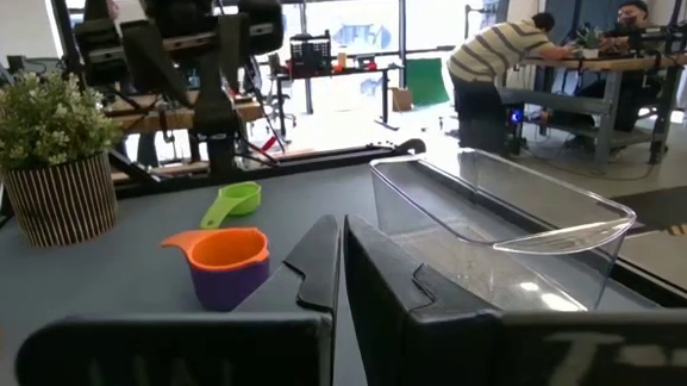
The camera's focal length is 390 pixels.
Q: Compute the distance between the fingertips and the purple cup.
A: 28.0 cm
